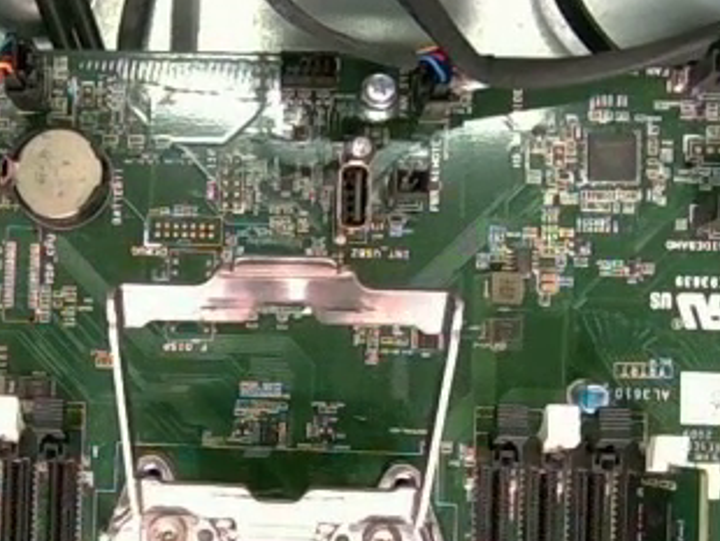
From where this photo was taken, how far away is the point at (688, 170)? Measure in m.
Approx. 0.218 meters

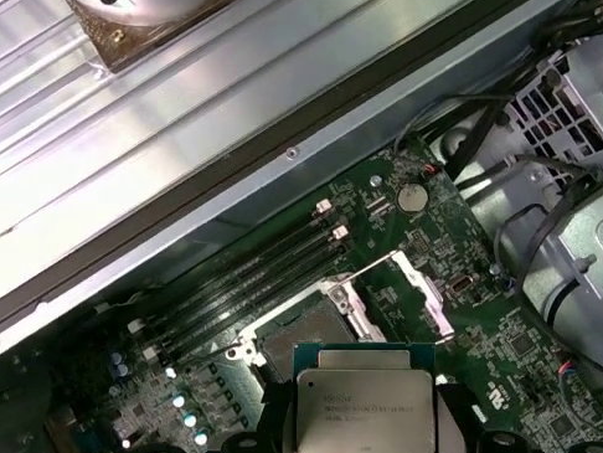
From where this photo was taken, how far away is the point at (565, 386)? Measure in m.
Approx. 0.316 meters

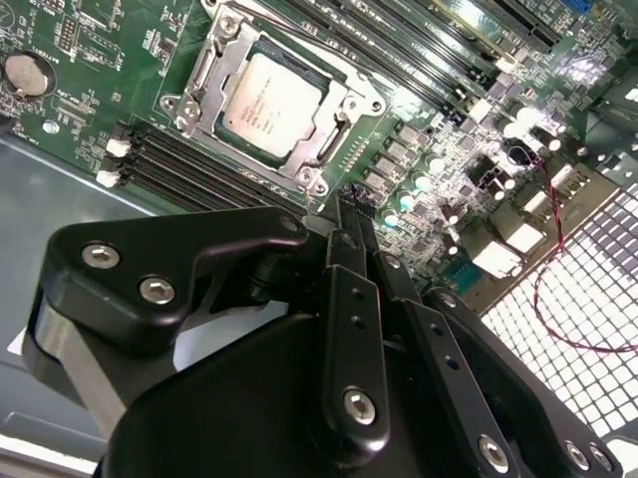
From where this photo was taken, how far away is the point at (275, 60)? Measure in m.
Approx. 0.191 meters

